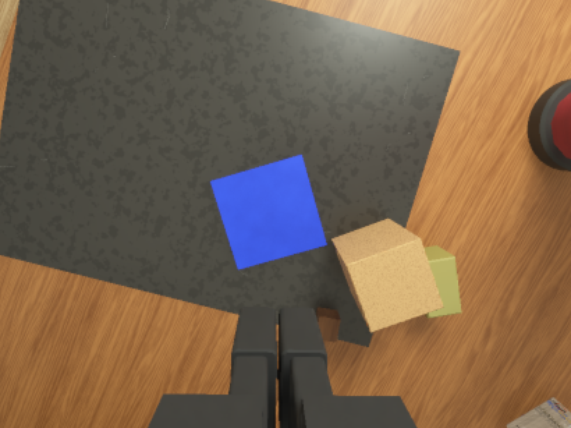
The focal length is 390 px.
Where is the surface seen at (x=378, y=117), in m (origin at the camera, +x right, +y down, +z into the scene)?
(0.091, -0.095, 0.381)

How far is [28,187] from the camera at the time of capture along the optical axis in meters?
0.390

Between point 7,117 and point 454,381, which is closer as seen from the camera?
point 7,117

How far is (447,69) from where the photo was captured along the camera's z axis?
0.374m

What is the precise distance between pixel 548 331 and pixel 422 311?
205 mm

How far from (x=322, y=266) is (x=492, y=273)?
0.583 ft

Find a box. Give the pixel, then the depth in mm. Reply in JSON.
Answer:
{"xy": [387, 273], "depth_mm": 307}

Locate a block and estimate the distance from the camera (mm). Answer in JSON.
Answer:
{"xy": [329, 324], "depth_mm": 389}

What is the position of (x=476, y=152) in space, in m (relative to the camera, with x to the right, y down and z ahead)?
(0.192, -0.062, 0.388)

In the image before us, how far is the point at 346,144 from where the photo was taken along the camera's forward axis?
38.5 centimetres

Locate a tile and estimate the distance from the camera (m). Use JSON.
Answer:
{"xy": [269, 212], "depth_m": 0.391}

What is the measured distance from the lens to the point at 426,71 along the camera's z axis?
374 mm

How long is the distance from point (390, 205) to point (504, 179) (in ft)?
0.384

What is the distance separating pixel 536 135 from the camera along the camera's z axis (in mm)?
373

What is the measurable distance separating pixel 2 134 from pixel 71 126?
7.2 cm

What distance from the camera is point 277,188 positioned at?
0.387 m

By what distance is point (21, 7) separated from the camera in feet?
1.191

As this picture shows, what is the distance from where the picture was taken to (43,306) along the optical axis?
0.412 m
